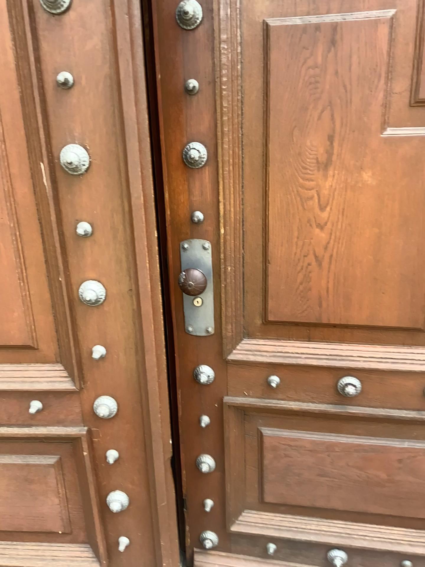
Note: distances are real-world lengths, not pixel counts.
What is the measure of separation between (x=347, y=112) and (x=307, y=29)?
0.20 metres

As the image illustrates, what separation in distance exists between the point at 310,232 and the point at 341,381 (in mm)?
413

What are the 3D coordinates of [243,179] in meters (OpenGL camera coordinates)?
(0.08, 0.24, -1.16)

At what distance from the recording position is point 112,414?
1.21 meters

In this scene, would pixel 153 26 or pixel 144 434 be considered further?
pixel 144 434

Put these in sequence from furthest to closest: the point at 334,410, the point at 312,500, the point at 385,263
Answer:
1. the point at 312,500
2. the point at 334,410
3. the point at 385,263

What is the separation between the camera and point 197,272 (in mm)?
1221

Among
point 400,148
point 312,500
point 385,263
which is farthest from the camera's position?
point 312,500

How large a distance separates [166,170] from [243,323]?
1.49 ft

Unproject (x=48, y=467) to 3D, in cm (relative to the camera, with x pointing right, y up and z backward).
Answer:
(-45, -52, -130)

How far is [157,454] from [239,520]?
1.49 feet

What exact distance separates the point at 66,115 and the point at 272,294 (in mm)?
652

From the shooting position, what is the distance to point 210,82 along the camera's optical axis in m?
1.09

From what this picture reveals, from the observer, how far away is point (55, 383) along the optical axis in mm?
1195

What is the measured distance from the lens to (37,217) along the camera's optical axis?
1070 mm

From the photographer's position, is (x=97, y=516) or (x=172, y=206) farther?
(x=97, y=516)

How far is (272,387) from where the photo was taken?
4.30 ft

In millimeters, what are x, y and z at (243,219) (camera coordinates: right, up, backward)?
(81, 147, -1195)

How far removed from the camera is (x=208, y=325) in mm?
1278

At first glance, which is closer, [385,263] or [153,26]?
[153,26]

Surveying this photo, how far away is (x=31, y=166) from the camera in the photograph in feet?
3.40

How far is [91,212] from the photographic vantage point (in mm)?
1052

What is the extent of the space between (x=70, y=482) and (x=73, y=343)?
1.44 feet
